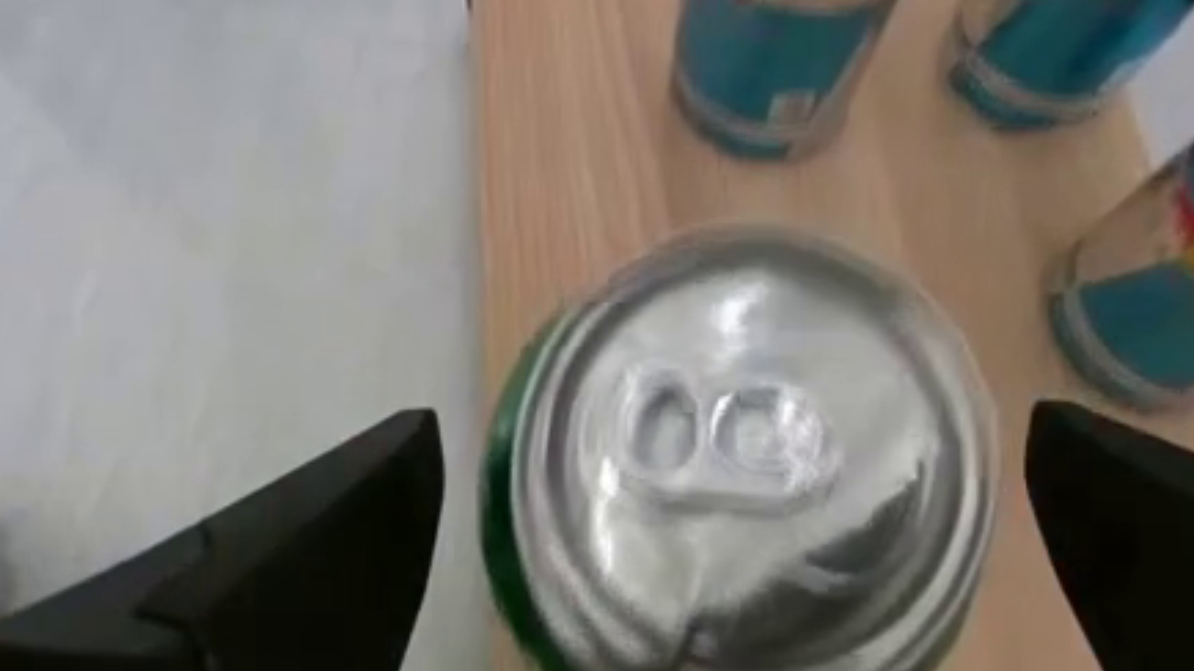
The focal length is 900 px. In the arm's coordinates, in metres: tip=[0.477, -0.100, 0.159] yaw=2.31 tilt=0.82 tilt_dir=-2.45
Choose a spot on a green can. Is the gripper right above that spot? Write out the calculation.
Green can: pixel (735, 479)
Going straight down, the gripper lands at: (736, 466)
Offset right in the image: about -0.002 m
Offset up in the image: about -0.005 m
Image right, in the arm's axes = (cos(yaw), sin(yaw)) = (cos(2.31), sin(2.31)) = (-0.674, 0.739)
Image up, in the arm's axes = (-sin(yaw), cos(yaw)) = (-0.739, -0.674)
Move = offset right * image right + offset up * image up = -0.002 * (-0.674, 0.739) + (-0.005) * (-0.739, -0.674) = (0.005, 0.002) m
New position = tip + move = (0.477, -0.100) + (0.005, 0.002) = (0.482, -0.098) m
Distance to move = sqrt(0.005^2 + 0.002^2) = 0.005 m
Lined up (within 0.02 m)? 0.005 < 0.02, so yes
